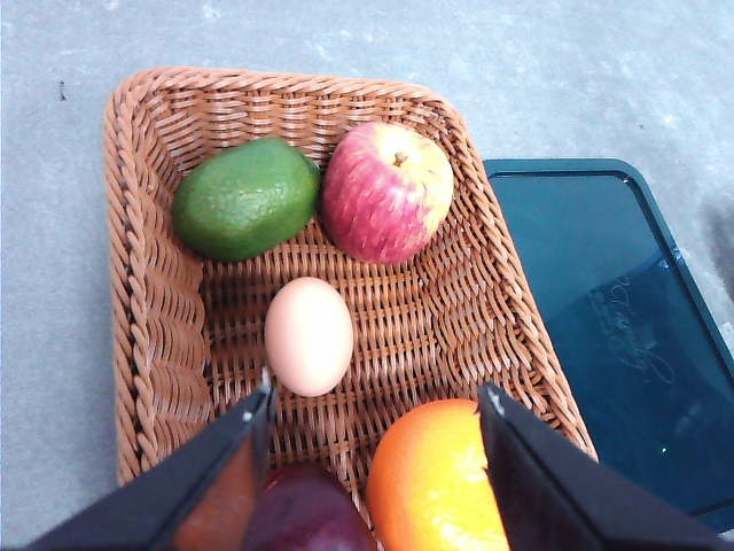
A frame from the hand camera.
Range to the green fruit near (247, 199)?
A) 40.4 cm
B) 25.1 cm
B
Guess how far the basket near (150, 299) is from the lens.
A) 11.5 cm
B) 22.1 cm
B
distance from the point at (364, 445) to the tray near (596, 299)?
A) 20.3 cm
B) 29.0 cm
A
